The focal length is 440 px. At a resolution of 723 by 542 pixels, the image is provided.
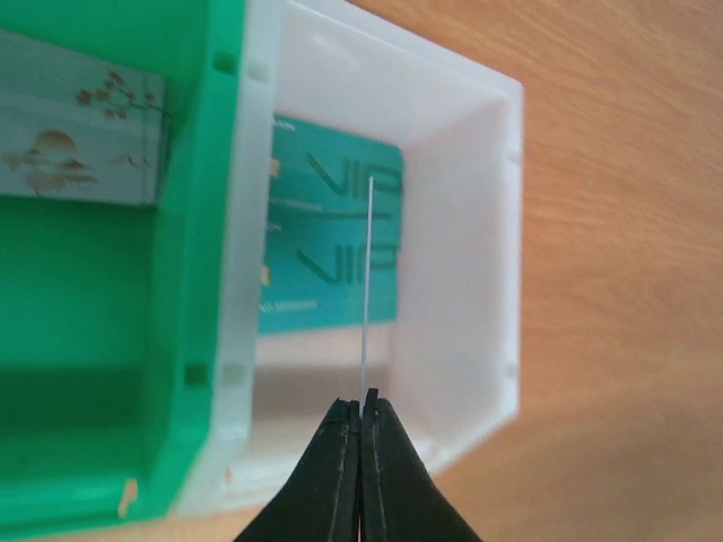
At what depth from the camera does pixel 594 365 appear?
330 mm

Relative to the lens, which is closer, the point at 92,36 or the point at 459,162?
the point at 92,36

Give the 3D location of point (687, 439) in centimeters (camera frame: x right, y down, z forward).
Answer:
(29.3, 15.3, 38.9)

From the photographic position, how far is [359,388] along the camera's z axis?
0.228 metres

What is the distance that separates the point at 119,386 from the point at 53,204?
74 mm

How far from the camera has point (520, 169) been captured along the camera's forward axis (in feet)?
0.616

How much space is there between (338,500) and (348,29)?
0.144 meters

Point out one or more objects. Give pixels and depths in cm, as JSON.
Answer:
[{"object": "green tray", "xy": [209, 226], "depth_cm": 12.1}, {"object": "pale card", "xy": [79, 141], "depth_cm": 16.2}, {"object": "white tray", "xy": [475, 282], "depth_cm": 19.2}, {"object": "thin credit card", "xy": [368, 294], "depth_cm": 22.5}, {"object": "teal card", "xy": [328, 243], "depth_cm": 21.5}]

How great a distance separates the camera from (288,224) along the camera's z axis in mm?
205

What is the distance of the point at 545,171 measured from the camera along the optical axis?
0.316m

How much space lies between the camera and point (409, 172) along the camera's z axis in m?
0.240

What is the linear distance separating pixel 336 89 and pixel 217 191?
8.9cm

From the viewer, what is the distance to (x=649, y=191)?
15.17 inches

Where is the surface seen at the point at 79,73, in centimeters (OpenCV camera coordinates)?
(-10.3, -7.2, 16.3)

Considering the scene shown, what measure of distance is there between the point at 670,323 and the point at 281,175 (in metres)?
0.374

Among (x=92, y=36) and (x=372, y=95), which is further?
(x=372, y=95)

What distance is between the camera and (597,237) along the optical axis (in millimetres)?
343

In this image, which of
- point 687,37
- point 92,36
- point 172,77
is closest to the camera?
point 92,36
